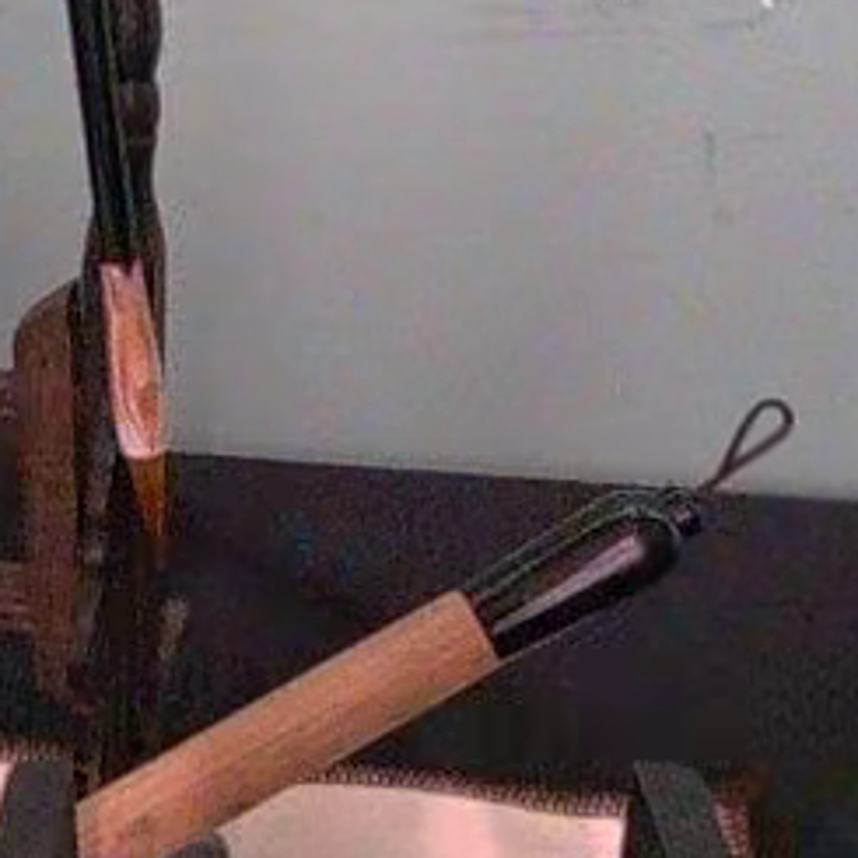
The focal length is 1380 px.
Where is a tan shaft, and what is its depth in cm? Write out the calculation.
Position in the image: (386, 681)
Opposite edges: (250, 704), (295, 783)
Size in pixels = √((295 − 250)² + (783 − 704)²) = 91 px
Physical size ≈ 1.3 cm
Depth = focal length × physical size ÷ size in pixels = 1380 × 1.3 ÷ 91 = 19.7 cm
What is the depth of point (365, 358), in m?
0.44
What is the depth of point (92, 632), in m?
0.27
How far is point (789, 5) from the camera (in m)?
0.38
